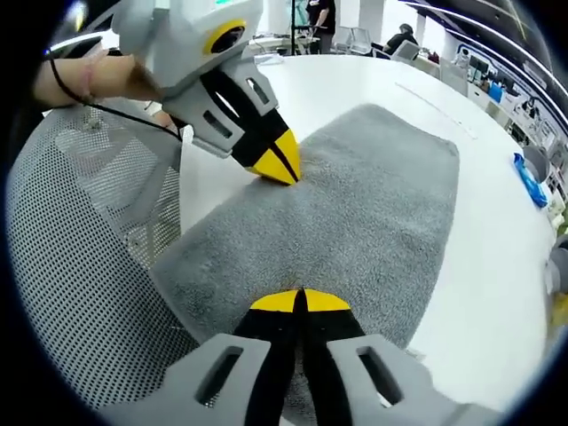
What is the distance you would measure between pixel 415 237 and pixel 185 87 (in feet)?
0.698

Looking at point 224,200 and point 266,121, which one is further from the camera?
point 224,200

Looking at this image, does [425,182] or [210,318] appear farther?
[425,182]

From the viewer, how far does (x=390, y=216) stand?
0.490 ft

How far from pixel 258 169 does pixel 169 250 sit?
0.101m

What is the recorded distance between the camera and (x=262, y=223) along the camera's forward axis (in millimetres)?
145

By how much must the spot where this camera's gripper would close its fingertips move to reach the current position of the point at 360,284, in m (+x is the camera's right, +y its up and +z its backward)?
(0.035, 0.000, 0.009)

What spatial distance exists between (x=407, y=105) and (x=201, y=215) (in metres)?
0.431

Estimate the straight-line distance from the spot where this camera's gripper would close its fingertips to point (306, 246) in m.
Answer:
0.027

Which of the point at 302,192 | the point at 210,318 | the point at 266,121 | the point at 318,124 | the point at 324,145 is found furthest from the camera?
the point at 318,124

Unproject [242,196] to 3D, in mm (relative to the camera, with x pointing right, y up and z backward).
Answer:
(-45, 8, -159)

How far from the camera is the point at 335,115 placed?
0.258 metres

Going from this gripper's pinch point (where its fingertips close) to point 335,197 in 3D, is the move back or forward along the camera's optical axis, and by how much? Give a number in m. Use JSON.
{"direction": "forward", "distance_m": 0.033}

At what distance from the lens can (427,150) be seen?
20.7 cm

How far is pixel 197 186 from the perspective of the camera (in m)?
0.186

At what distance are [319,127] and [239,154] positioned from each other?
143mm

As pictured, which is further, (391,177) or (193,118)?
(391,177)

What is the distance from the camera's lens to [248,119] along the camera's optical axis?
0.449 feet

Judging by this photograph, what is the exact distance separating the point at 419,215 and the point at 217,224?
0.180 meters

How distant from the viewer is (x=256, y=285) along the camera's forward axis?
0.387 ft

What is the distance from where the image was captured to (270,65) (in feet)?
1.670

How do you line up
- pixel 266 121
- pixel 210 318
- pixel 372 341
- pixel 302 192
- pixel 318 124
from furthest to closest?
1. pixel 318 124
2. pixel 302 192
3. pixel 266 121
4. pixel 210 318
5. pixel 372 341

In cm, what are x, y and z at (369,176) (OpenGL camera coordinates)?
(7.5, 3.0, -17.6)

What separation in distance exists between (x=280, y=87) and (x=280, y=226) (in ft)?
1.116

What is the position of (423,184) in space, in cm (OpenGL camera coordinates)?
(14.1, 2.4, -16.9)

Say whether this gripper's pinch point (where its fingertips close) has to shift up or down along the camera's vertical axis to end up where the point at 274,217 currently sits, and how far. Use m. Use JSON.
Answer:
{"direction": "up", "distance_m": 0.046}

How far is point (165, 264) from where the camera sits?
0.390 ft
